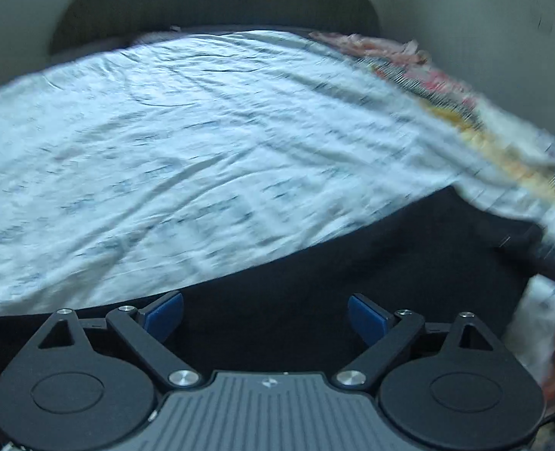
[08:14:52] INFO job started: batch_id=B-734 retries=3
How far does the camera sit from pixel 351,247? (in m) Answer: Somewhere near 0.205 meters.
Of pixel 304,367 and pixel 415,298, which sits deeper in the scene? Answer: I think pixel 415,298.
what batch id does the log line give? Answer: the batch id is B-734.
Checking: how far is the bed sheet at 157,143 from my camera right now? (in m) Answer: 0.263 meters.
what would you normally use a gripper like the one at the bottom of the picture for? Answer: it's for grabbing, holding and moving things.
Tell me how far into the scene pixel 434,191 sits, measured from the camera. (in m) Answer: I'd estimate 0.273 meters.
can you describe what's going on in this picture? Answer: a black two-fingered gripper with blue parts is open over a piece of dark fabric. the fabric is on a wrinkled, pale bluish sheet, and there's some colorful patterned cloth further back. the right edge is blurry.
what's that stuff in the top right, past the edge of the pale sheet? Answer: it looks like some fabric with a colorful pattern, with reds and yellows in it.
